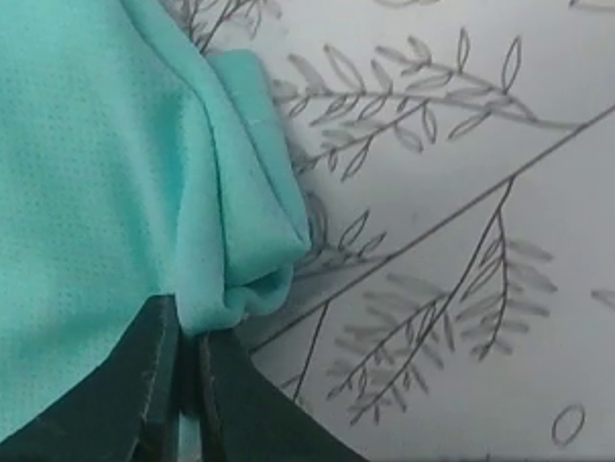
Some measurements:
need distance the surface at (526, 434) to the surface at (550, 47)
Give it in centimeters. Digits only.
6.9
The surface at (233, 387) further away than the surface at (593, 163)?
No
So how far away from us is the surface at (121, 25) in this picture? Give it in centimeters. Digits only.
13.3
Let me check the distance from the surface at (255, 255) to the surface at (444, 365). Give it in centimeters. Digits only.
4.4
